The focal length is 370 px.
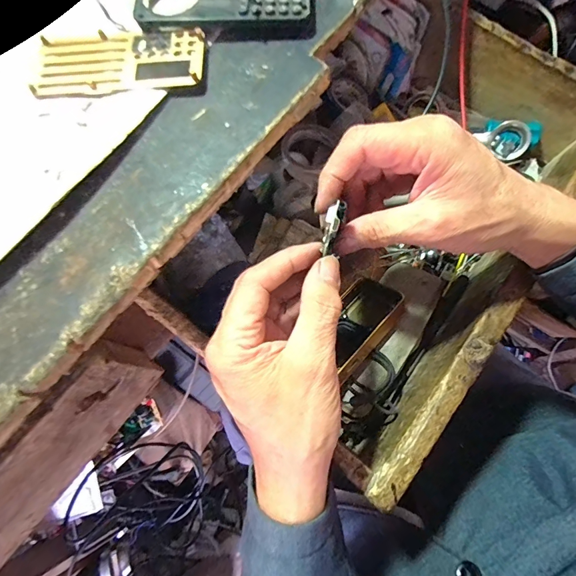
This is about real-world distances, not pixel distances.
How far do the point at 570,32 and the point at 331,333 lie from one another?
0.763 meters

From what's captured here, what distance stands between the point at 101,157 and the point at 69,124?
0.110 ft

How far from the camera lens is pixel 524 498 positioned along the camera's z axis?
0.321 meters

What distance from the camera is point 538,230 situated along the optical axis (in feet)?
0.747

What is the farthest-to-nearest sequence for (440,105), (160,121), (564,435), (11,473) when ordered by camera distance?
1. (440,105)
2. (564,435)
3. (11,473)
4. (160,121)

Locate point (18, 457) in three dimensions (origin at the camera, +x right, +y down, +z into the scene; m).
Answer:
(-0.180, 0.113, 0.250)

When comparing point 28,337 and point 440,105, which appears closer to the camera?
point 28,337

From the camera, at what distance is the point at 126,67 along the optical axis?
0.228 metres

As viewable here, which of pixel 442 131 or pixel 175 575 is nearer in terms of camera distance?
pixel 442 131

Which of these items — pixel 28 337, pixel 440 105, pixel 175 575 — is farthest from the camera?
pixel 175 575

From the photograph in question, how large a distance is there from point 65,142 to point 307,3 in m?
0.168

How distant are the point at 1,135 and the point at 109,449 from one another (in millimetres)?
595

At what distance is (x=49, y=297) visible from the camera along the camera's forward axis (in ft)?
0.634

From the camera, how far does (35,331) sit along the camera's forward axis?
18.9 cm

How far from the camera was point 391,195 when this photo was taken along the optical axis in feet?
0.897

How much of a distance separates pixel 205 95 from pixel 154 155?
50 mm

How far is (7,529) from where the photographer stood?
0.298 meters

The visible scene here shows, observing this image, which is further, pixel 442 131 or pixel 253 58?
pixel 253 58

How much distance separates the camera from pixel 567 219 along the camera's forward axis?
0.226 meters

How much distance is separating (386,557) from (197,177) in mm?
368

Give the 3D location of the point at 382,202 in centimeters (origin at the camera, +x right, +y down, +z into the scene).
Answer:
(7.0, -6.3, 27.7)

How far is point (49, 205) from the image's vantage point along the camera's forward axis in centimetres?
20.6

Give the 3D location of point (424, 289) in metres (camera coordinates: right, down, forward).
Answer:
(0.127, 0.001, 0.349)
